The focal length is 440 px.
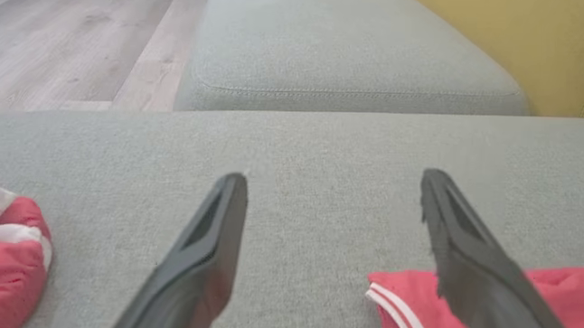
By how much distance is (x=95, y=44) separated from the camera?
1.689m

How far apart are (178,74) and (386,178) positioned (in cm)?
128.7

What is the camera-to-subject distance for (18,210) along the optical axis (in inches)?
10.76

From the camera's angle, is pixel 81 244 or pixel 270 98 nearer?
pixel 81 244

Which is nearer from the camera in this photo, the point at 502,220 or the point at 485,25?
the point at 502,220

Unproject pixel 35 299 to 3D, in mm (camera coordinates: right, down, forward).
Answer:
(-138, 73, 251)

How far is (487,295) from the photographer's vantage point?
0.071 m

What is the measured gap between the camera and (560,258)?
0.288 m

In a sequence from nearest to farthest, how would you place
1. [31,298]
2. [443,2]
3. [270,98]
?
1. [31,298]
2. [270,98]
3. [443,2]

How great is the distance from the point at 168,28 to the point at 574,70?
1.648 m

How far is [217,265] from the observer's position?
0.083 meters

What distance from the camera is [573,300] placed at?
0.230 metres

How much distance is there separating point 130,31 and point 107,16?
238mm

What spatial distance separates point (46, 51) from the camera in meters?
1.605

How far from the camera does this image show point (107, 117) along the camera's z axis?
1.522ft

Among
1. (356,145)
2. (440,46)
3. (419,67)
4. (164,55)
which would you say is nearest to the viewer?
(356,145)

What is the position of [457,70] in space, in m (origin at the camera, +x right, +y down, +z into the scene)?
(0.268, -0.152, 0.686)

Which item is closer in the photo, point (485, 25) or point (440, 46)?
point (440, 46)

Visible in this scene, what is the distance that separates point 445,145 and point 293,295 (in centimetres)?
23.1

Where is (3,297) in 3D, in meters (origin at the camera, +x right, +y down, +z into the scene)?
(-0.141, 0.065, 0.227)

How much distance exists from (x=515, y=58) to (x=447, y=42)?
0.427 feet

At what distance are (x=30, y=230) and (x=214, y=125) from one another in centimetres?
21.4

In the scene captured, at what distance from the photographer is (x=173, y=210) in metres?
0.323
